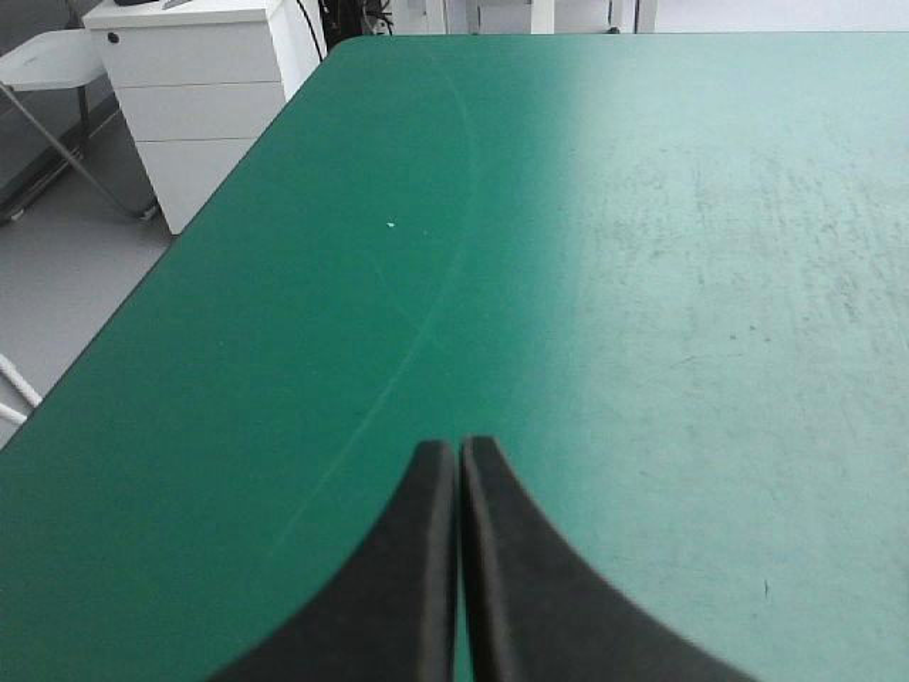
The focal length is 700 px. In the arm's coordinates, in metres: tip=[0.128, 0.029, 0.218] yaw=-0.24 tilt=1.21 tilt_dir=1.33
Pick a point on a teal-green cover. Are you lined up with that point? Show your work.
Teal-green cover: pixel (639, 284)
Spot straight below the gripper: below the image
Gap right in the image ≈ 0.115 m
Gap up in the image ≈ 0.250 m
Image right, in the arm's axes = (cos(yaw), sin(yaw)) = (cos(-0.24), sin(-0.24)) = (0.971, -0.238)
Image up, in the arm's axes = (-sin(yaw), cos(yaw)) = (0.238, 0.971)
Move = gap right × image right + gap up × image up = 0.115 × (0.971, -0.238) + 0.250 × (0.238, 0.971) = (0.171, 0.215) m
Target = tip + move = (0.128, 0.029) + (0.171, 0.215) = (0.299, 0.244) m
Length of the move = √(0.171² + 0.215²) = 0.275 m
Lined up (within 0.02 m)? 0.275 ≥ 0.02, so no
